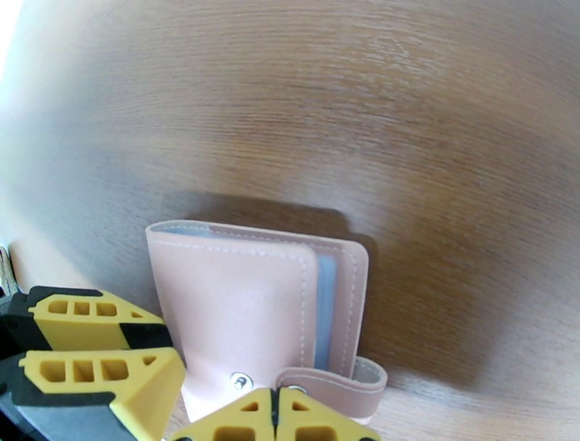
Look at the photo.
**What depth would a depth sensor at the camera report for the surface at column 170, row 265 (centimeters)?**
~9.7 centimetres

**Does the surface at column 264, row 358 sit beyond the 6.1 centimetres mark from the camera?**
yep

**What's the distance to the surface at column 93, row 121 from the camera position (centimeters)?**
~13.3 centimetres

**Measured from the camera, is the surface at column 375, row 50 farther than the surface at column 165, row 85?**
nope

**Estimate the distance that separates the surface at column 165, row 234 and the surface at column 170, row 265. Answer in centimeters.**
~1.0 centimetres

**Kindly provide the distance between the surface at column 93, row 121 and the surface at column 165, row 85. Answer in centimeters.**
~6.3 centimetres

